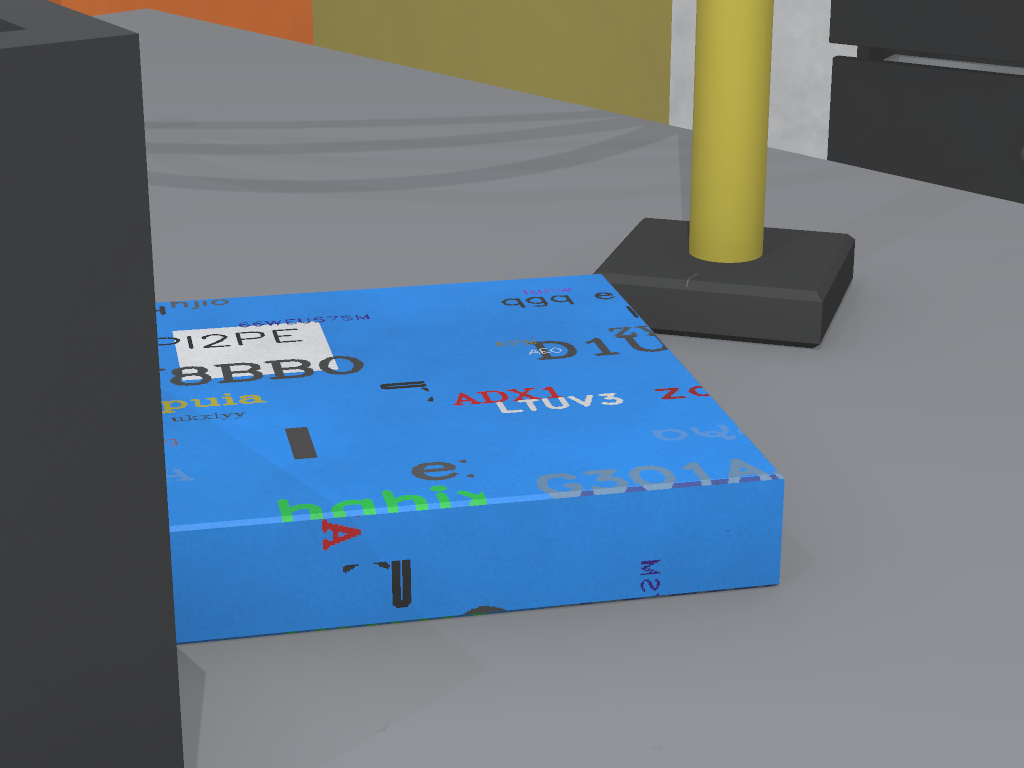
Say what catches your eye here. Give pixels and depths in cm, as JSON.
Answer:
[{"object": "box", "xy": [444, 459], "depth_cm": 38.3}]

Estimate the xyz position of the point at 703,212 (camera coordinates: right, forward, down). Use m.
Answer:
(0.049, 0.529, -0.044)

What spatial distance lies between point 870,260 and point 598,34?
5.209ft

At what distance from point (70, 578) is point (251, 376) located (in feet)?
0.494

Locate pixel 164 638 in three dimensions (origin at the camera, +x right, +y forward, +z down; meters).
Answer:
(-0.049, 0.289, 0.036)

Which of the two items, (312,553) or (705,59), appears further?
(705,59)

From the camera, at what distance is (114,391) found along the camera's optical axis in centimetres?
27.3

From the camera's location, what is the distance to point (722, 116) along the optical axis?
51.8cm

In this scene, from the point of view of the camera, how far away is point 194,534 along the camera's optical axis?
1.163 ft

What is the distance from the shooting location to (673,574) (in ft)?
1.240

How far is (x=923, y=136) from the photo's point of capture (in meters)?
2.030

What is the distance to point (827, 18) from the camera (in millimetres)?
3585

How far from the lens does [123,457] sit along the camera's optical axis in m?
0.277

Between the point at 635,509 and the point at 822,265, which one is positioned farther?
the point at 822,265

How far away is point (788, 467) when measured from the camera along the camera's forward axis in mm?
439

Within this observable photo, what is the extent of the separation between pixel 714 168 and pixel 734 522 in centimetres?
16.7

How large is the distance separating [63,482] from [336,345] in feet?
0.571

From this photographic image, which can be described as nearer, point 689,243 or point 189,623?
point 189,623
